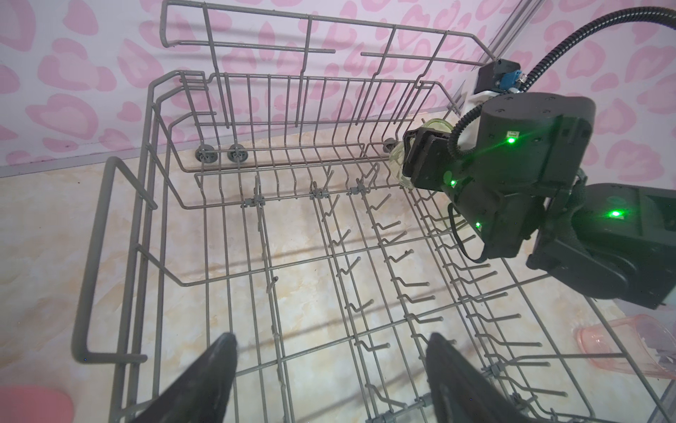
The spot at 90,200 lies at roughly 36 cm from the camera.
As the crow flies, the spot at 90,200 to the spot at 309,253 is 34 cm.
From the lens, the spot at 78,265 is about 32 cm away.
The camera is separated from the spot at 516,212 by 20 cm.
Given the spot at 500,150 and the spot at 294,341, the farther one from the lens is the spot at 294,341.
